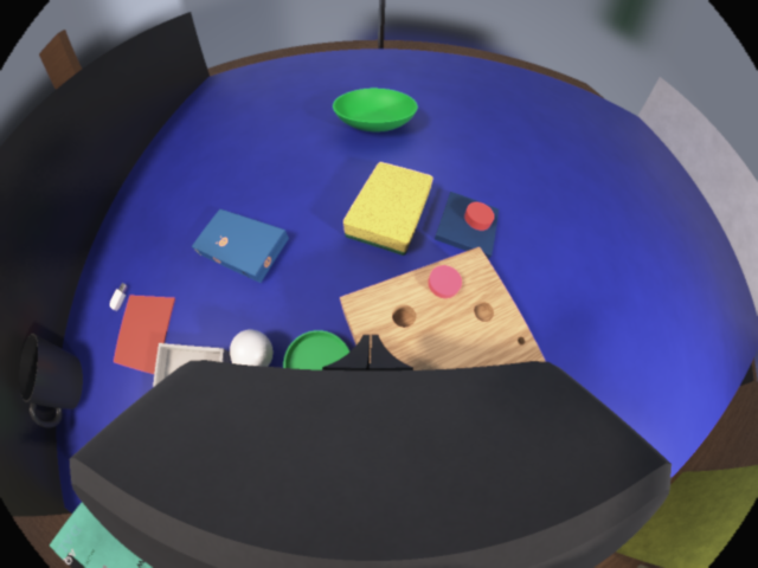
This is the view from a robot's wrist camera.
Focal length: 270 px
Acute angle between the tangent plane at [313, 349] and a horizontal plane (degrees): 0
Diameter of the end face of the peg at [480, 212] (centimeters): 3.2
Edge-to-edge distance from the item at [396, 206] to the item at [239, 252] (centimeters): 6.3
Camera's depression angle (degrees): 64
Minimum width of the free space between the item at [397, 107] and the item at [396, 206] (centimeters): 8.2
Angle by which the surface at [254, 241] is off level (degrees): 0
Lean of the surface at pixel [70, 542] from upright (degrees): 37
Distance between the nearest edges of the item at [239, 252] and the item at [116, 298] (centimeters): 12.5
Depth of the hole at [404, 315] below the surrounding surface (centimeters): 1.4
